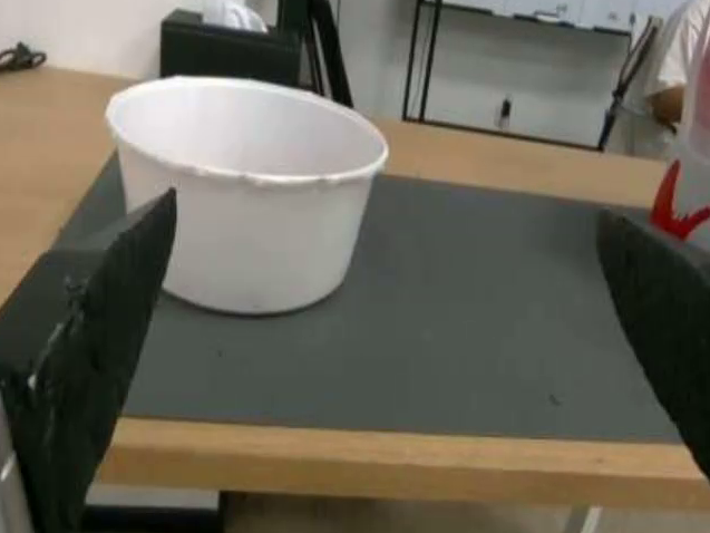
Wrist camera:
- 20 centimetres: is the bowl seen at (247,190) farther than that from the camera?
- Yes.
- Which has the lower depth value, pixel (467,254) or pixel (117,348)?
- Pixel (117,348).
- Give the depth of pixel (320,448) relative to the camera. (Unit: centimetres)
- 32.6 centimetres.
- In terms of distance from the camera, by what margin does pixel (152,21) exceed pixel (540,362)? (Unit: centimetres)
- 41.5 centimetres.
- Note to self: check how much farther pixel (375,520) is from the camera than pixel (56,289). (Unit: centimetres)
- 124.6 centimetres.
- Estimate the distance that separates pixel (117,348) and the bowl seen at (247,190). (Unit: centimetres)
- 26.1 centimetres.
